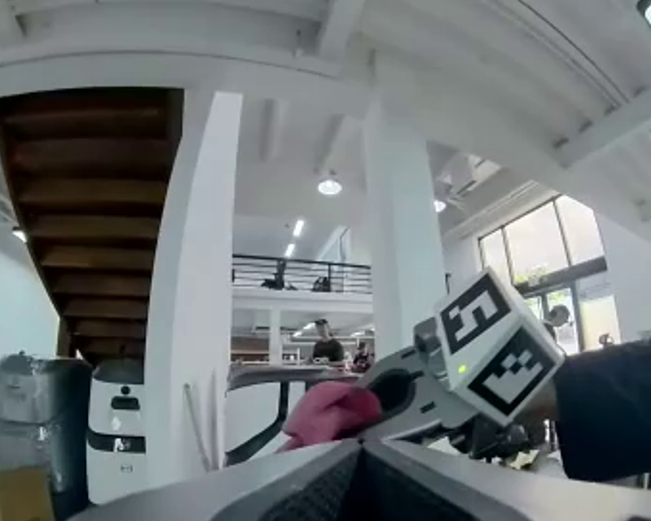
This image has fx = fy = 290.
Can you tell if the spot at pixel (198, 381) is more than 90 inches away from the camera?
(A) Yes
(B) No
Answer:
(B) No
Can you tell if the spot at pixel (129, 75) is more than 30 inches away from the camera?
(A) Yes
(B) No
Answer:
(A) Yes
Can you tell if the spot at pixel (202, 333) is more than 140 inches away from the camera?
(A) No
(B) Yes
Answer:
(A) No
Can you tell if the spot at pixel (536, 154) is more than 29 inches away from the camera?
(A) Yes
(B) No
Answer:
(A) Yes
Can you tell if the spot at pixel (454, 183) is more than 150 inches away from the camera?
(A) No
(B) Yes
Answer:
(B) Yes
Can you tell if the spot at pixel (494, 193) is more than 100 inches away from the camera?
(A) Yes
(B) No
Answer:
(A) Yes
